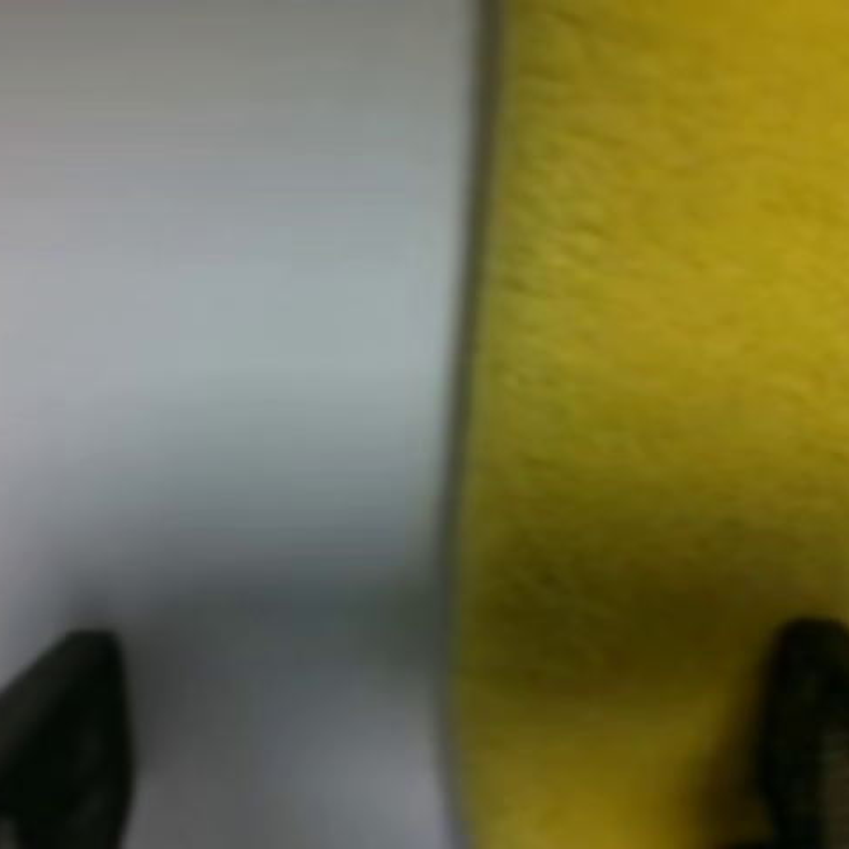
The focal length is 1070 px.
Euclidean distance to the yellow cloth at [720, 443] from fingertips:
4 cm
